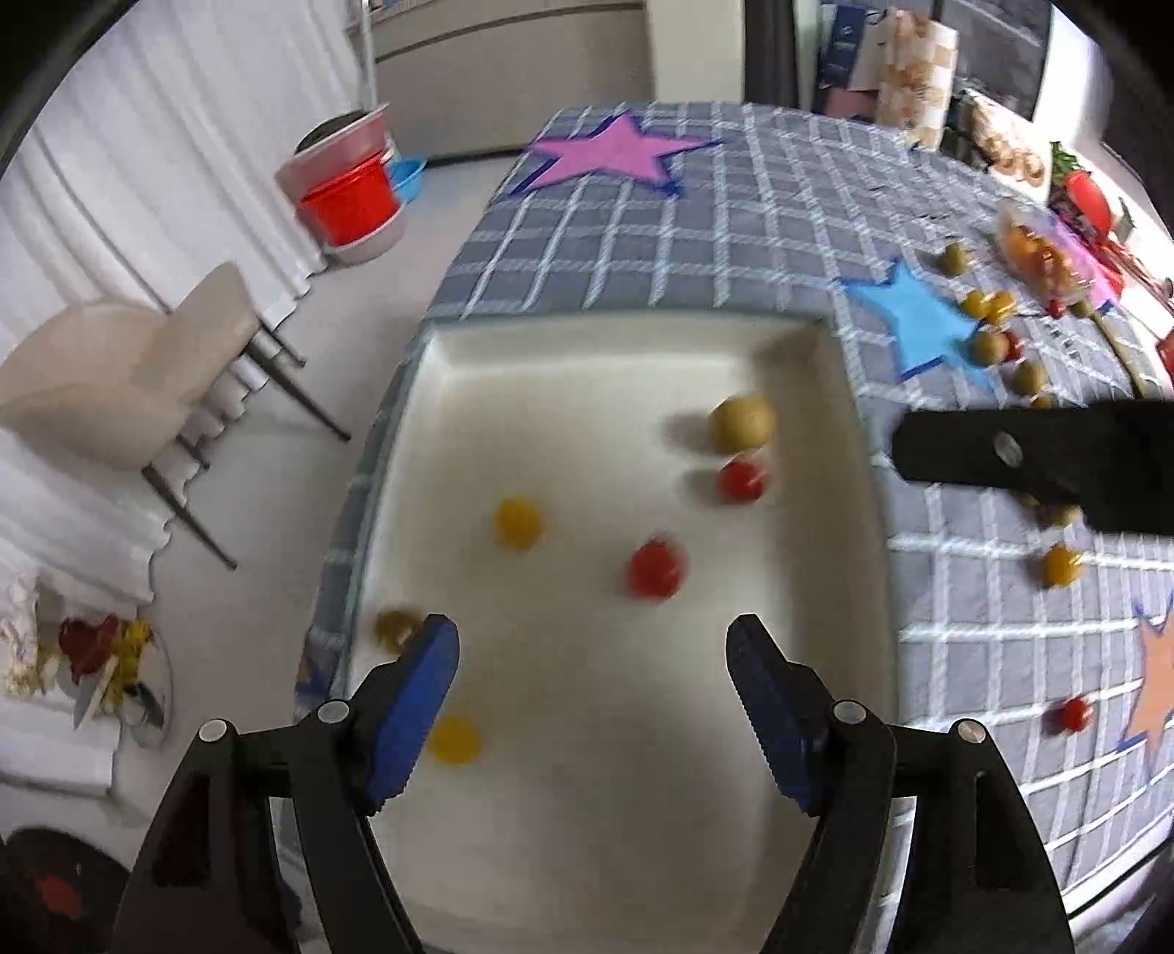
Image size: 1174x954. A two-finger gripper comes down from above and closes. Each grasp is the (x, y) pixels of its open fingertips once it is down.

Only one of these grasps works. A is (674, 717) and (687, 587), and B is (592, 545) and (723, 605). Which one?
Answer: B

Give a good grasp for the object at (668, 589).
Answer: [[605, 573], [707, 576]]

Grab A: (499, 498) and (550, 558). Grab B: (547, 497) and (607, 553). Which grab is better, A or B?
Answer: A

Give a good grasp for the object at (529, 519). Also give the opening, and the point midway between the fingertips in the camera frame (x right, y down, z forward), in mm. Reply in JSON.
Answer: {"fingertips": [[486, 556], [561, 499]], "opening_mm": 41, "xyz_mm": [-29, 12, 194]}

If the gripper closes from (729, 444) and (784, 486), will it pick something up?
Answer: No

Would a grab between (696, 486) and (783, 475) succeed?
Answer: Yes

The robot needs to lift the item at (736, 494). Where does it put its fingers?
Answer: [[696, 470], [784, 506]]

